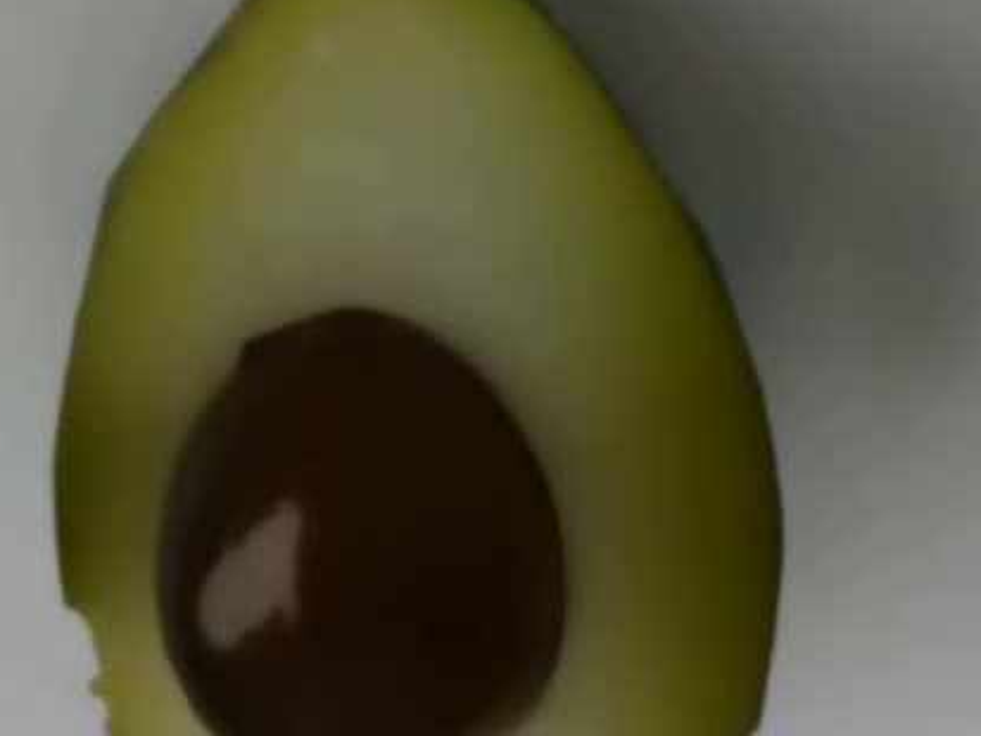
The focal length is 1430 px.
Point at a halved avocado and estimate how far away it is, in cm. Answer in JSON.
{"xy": [419, 457], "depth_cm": 11.3}
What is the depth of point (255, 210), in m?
0.122
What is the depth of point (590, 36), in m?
0.153
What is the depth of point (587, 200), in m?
0.115
